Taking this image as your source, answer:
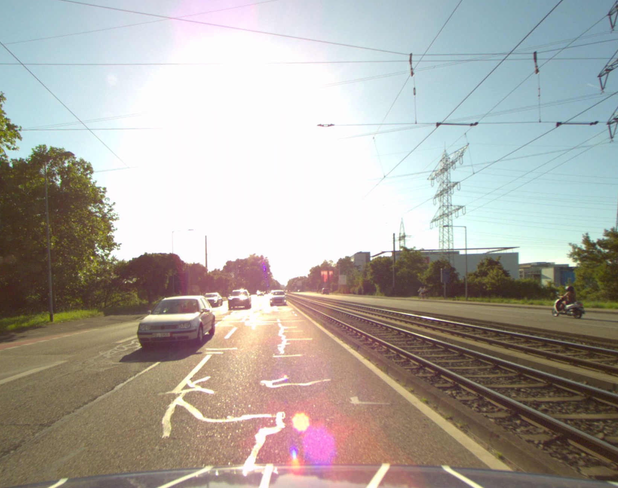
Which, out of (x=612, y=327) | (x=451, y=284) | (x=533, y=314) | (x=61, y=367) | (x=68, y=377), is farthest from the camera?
(x=451, y=284)

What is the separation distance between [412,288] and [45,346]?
54.0 m

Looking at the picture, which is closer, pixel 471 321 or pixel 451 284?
pixel 471 321

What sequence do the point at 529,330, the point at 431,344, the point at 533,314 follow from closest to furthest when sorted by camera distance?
the point at 431,344, the point at 529,330, the point at 533,314

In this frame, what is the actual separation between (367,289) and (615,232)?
49273 millimetres

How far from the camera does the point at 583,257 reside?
36.5m

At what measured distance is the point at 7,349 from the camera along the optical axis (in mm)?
10002

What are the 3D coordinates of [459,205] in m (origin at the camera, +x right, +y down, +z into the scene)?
(30.61, -7.39, 77.52)

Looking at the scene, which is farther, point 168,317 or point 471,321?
point 471,321

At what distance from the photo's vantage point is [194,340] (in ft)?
29.0

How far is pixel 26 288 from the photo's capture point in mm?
21472

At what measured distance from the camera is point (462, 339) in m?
11.2

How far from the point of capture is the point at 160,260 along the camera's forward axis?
33076 millimetres

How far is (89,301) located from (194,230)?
537 inches

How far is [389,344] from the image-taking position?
10473 millimetres

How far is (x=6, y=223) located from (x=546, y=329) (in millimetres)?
28037

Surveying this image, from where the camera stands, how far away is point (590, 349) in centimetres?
947

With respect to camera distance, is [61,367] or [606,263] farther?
[606,263]

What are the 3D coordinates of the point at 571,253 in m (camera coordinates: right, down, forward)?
(25.99, 1.26, 38.10)

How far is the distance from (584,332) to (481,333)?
3009mm

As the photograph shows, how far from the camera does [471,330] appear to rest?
1352cm

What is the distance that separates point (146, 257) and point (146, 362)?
28159mm

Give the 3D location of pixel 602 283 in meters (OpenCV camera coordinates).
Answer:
(24.31, 3.66, 31.79)
